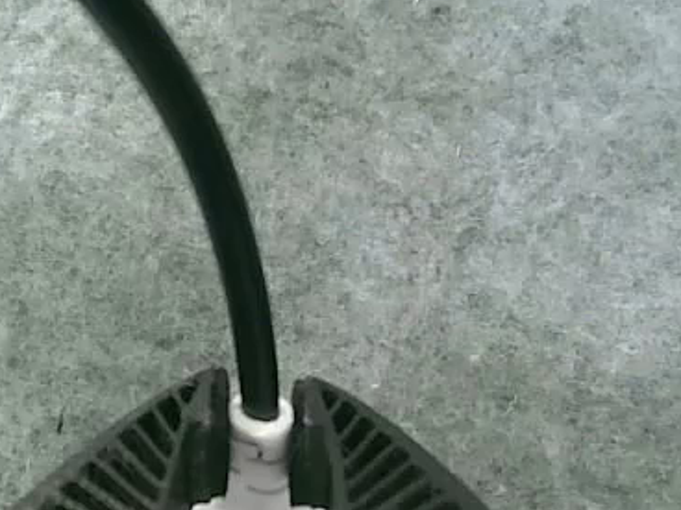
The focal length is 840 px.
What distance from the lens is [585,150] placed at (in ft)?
0.61

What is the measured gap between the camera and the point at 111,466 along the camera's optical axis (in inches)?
4.06

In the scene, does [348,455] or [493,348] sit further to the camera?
[493,348]

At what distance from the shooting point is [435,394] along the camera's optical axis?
18.2 centimetres

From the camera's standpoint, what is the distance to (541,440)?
7.00 inches

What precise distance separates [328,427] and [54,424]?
98 millimetres

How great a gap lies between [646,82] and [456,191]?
0.156ft

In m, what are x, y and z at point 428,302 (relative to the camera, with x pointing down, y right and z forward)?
(0.010, 0.019, 0.186)

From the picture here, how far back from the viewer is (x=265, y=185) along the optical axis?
0.645 ft

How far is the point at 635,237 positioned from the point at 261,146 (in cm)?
8.5

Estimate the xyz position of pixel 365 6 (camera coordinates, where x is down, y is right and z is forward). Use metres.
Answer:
(-0.058, 0.006, 0.198)

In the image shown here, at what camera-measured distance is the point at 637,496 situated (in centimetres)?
17.3

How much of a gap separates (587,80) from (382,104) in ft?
0.15

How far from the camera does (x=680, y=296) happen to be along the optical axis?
0.590 ft

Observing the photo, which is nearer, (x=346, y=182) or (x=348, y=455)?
(x=348, y=455)

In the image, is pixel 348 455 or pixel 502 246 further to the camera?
pixel 502 246

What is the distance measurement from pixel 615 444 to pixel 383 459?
0.08m

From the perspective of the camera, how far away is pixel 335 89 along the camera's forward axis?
197 mm

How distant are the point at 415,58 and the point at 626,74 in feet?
0.15

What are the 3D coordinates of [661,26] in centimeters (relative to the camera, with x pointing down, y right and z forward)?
(-5.1, 7.1, 19.1)

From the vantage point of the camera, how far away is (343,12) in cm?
19.9
